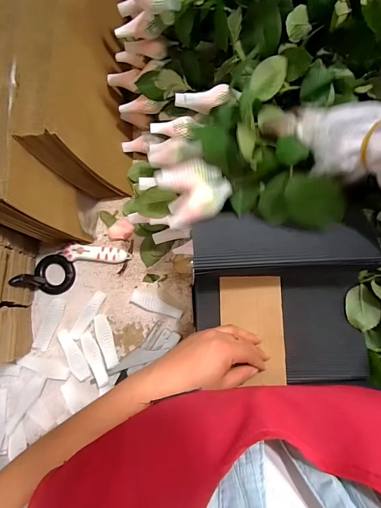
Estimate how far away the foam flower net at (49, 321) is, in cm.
51.9
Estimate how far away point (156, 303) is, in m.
0.522
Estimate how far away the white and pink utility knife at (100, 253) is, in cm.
55.0
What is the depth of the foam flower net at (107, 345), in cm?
50.6
